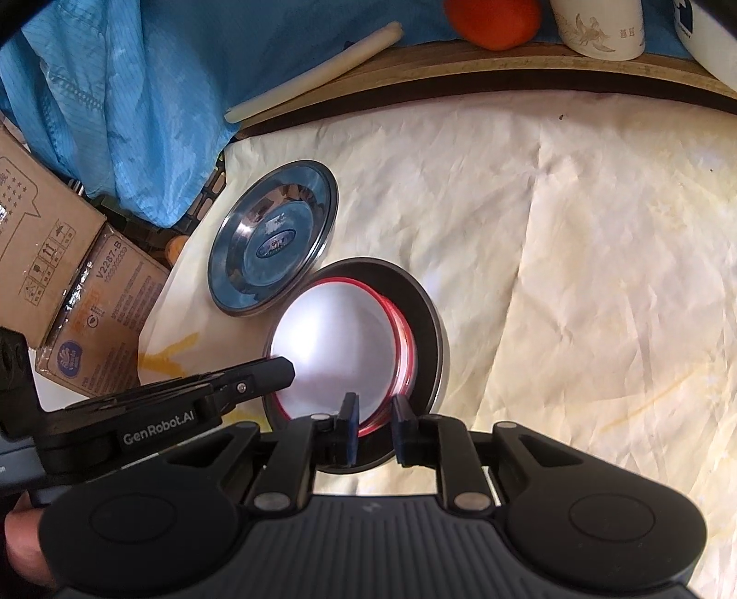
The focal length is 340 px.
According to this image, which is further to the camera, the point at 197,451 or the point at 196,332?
the point at 196,332

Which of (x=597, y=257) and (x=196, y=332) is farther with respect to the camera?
(x=196, y=332)

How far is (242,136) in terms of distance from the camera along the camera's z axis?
0.392m

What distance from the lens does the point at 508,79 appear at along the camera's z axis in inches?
8.38

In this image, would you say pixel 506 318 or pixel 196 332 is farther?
pixel 196 332

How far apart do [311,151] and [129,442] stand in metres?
0.352

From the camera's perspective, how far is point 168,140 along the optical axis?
30.9 centimetres

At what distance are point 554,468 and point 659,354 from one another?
0.465ft

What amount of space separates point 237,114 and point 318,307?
1.015ft

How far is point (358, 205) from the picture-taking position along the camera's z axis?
286 millimetres

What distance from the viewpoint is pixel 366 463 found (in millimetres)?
146

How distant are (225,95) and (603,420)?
47.0 centimetres

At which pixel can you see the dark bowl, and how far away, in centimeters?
(424,317), 16.6 centimeters

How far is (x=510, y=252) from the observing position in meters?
0.203

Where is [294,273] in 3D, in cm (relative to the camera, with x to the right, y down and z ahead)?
(-6.0, -3.4, 25.4)

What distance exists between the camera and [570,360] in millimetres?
166

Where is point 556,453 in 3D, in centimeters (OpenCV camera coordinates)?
(4.5, 3.3, 7.0)

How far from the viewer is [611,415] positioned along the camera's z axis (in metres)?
0.145
